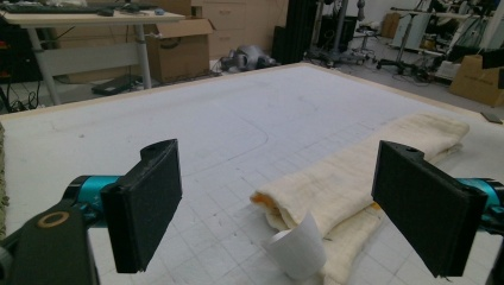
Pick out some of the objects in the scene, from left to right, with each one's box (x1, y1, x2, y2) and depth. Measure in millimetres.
- white desk: [0, 64, 504, 285]; 327 mm
- white desk: [2, 11, 185, 104]; 1494 mm
- cardboard box: [146, 19, 213, 83]; 2348 mm
- beige drawer cabinet: [191, 0, 288, 59]; 2996 mm
- cream folded towel: [251, 114, 468, 284]; 220 mm
- office chair: [352, 26, 377, 63]; 3669 mm
- cardboard box: [380, 12, 401, 38]; 3804 mm
- cardboard box: [449, 56, 504, 107]; 2428 mm

